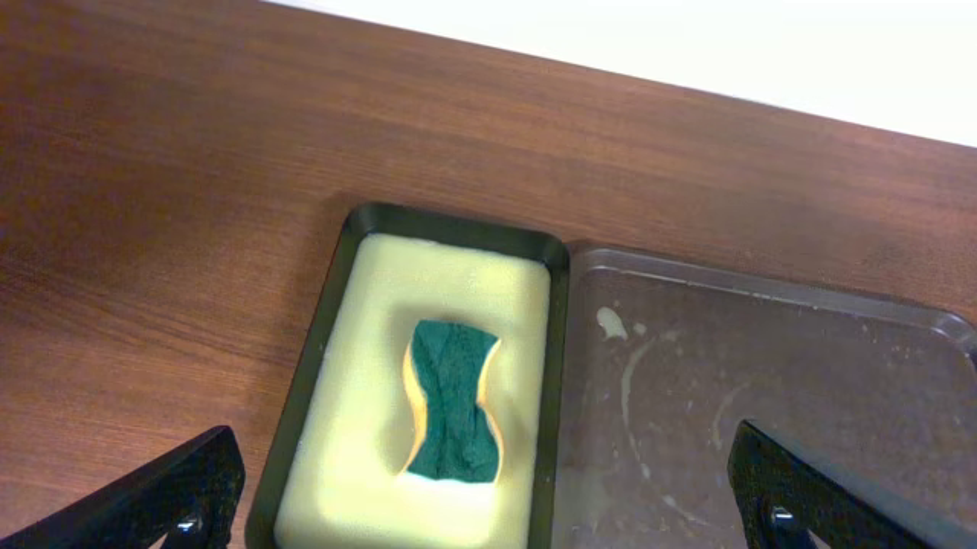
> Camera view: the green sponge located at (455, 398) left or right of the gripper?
left
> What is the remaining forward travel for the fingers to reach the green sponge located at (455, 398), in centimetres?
21.2
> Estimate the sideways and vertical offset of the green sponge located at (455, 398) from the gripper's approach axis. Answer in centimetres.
left 2.5, down 16.6
